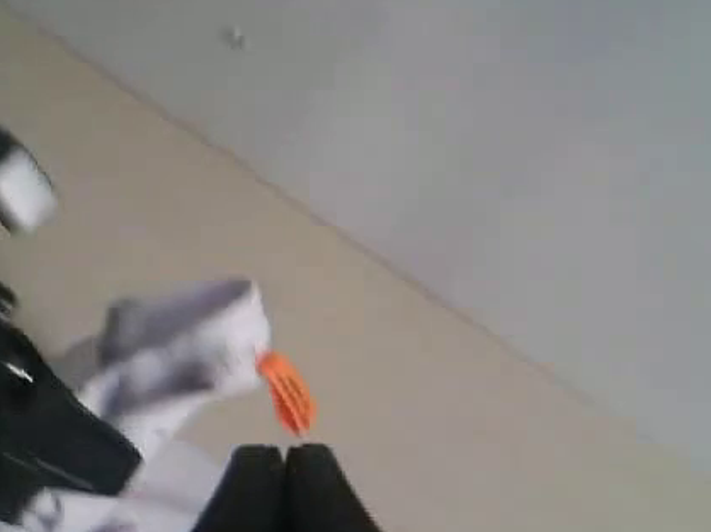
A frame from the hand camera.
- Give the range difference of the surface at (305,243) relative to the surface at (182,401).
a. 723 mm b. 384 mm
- b
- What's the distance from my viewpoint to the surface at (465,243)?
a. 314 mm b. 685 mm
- b
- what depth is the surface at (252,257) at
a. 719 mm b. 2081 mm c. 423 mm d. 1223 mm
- a
